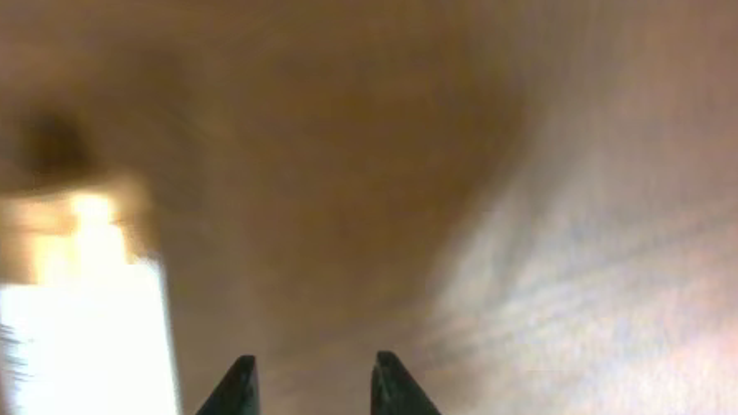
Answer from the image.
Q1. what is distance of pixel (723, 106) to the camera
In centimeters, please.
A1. About 33.7 cm.

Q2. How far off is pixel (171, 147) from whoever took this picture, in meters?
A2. Estimated at 0.197 m.

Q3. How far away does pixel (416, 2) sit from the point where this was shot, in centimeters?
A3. About 23.3 cm.

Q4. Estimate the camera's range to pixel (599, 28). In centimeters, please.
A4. Depth: 28.3 cm.

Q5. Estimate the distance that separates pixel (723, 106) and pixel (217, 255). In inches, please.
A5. About 12.2 in.

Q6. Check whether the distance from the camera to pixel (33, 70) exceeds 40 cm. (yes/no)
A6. no

